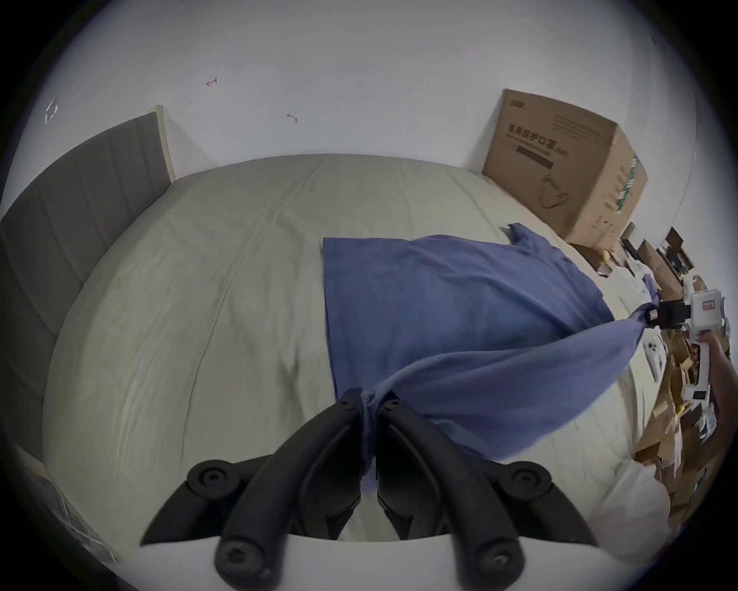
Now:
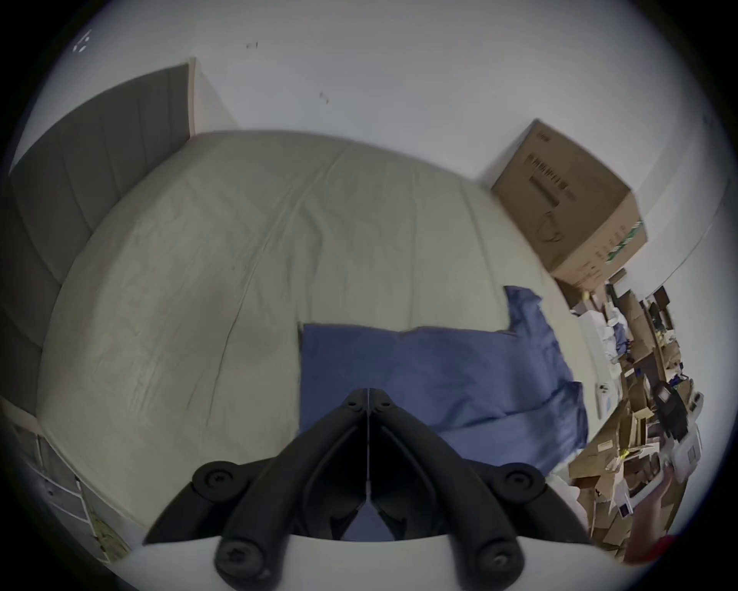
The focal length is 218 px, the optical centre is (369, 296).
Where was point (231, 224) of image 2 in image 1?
[206, 248]
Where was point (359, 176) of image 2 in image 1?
[339, 181]
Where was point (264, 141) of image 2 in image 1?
[241, 171]
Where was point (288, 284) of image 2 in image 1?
[266, 296]
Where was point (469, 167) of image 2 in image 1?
[453, 155]
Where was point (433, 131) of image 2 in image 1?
[408, 127]
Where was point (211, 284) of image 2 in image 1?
[184, 310]
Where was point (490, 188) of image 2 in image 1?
[480, 171]
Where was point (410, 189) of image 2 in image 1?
[396, 182]
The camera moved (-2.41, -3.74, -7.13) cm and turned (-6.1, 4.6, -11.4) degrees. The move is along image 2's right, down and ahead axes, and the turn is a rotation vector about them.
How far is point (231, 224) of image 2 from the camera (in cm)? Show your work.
Same point in image 1: (206, 248)
Lens distortion: too large to triangulate
Depth ~ 34.4 cm
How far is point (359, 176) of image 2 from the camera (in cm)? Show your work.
Same point in image 1: (339, 181)
Lens distortion: too large to triangulate
Depth ~ 55.9 cm
